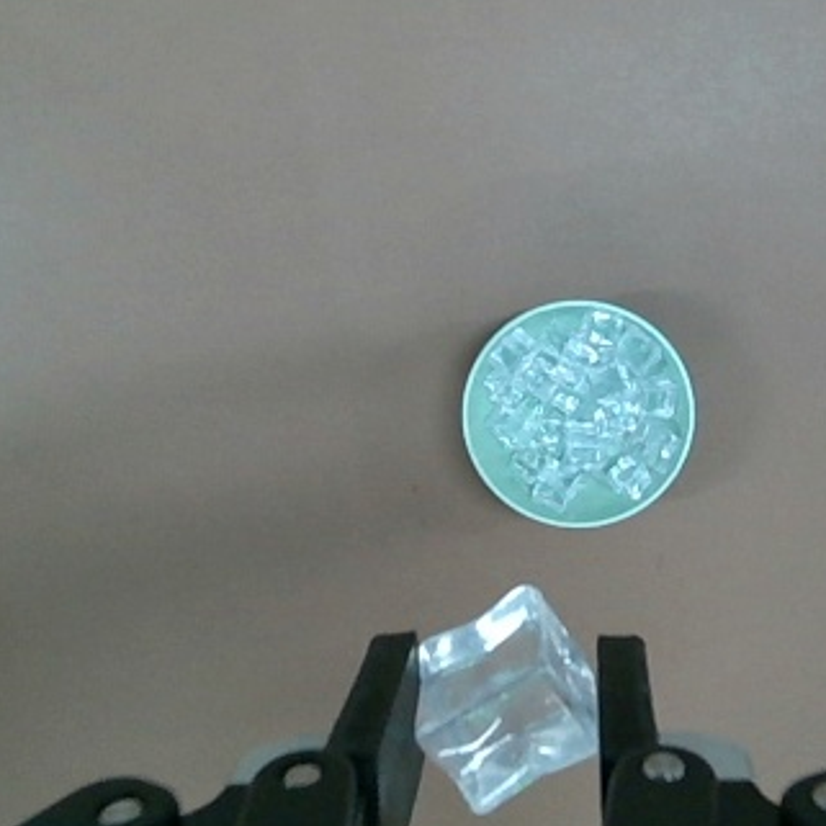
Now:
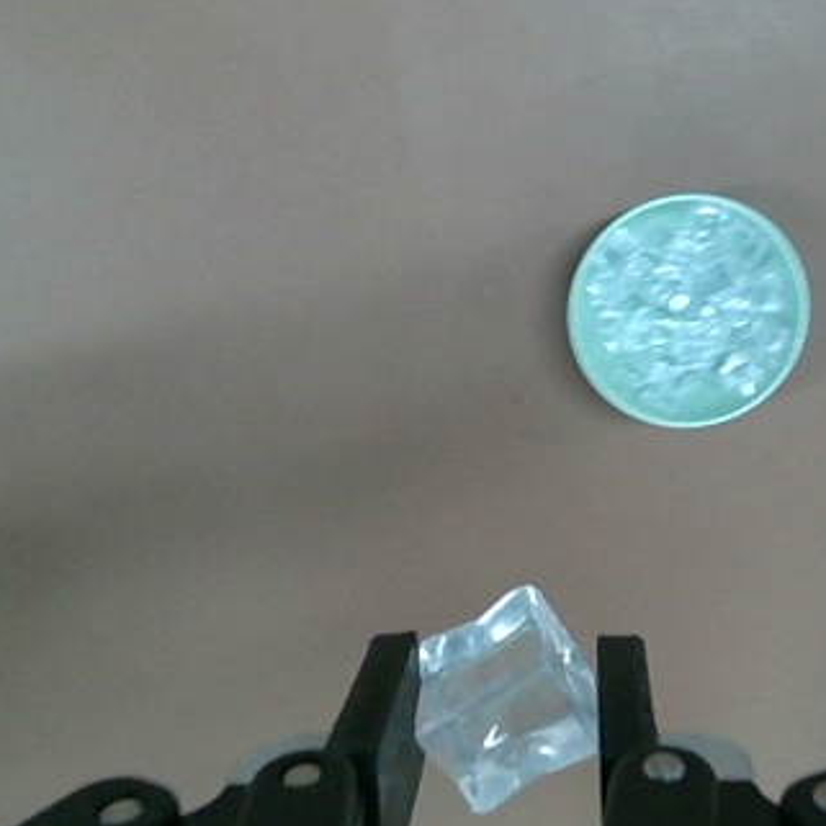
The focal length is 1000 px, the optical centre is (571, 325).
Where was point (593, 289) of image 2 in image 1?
[490, 385]
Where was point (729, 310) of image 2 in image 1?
[621, 413]
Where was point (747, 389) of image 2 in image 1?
[635, 493]
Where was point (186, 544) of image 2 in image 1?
[80, 612]
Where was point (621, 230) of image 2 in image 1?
[518, 330]
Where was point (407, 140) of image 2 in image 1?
[321, 230]
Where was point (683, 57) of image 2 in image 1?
[591, 166]
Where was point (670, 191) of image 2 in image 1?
[567, 295]
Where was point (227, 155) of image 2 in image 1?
[146, 234]
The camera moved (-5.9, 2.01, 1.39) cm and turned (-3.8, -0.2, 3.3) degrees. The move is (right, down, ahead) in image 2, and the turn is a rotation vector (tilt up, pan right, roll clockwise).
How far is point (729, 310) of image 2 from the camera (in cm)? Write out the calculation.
Same point in image 1: (621, 413)
Lens distortion: small
With the camera's turn undone = (621, 413) rotated by (3.8, 0.2, -3.3) degrees = (627, 343)
Shift in x = 627 - 729 = -102 px
Pixels from centre = 627 - 571 = 56 px
Depth = (focal length * move right - pixels from centre * move ahead) / shift = (1000 * (-5.9) - 56 * 1.39) / (-102) = (-5900 - 77.84) / (-102) = -5977.84 / (-102) = 58.6 cm
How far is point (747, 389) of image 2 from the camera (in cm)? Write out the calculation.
Same point in image 1: (635, 493)
Lens distortion: small
With the camera's turn undone = (635, 493) rotated by (3.8, 0.2, -3.3) degrees = (646, 422)
Shift in x = 646 - 747 = -101 px
Pixels from centre = 646 - 571 = 75 px
Depth = (focal length * move right - pixels from centre * move ahead) / shift = (1000 * (-5.9) - 75 * 1.39) / (-101) = (-5900 - 104.25) / (-101) = -6004.25 / (-101) = 59.4 cm
